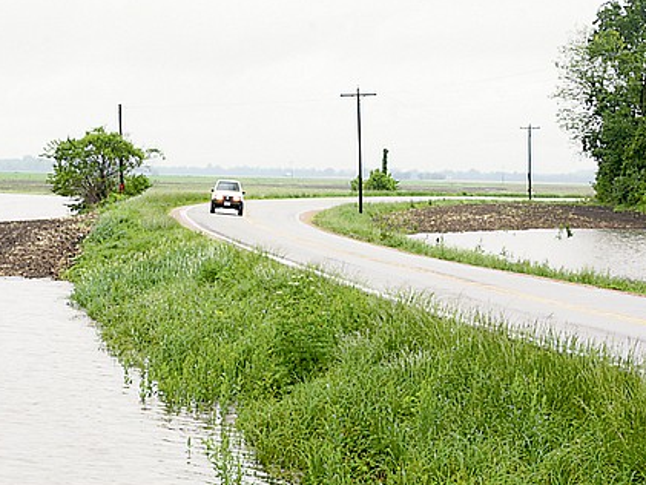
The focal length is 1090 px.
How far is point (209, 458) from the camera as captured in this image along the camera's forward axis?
38.5 feet

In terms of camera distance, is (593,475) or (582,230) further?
(582,230)

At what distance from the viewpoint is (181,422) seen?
44.9 feet

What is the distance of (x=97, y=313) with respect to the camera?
24.4 metres

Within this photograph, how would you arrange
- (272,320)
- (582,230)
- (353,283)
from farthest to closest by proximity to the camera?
(582,230) > (353,283) > (272,320)

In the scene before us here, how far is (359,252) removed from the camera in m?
30.4

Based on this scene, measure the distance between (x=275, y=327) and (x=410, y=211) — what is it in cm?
5053

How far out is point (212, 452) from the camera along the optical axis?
470 inches

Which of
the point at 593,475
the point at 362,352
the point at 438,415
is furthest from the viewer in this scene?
the point at 362,352

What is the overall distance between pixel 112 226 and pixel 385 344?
29.9 m

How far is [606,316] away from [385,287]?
14.9ft

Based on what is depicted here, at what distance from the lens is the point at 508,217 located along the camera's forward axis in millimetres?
65535

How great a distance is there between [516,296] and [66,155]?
52.8 m

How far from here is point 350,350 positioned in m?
14.1

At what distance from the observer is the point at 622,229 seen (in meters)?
59.4

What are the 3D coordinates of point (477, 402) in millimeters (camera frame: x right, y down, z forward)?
(1546, 1601, 10834)

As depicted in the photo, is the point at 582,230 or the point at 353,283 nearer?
the point at 353,283

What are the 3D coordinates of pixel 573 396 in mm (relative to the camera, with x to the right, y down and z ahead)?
(2339, 1444, 10180)

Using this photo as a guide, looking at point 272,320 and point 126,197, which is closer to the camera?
point 272,320

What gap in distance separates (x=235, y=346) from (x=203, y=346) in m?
0.89

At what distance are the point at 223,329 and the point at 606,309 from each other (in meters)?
6.26

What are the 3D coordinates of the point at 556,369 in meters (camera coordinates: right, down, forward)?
(2.34, 1.27, 10.93)

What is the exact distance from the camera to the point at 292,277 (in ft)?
63.1
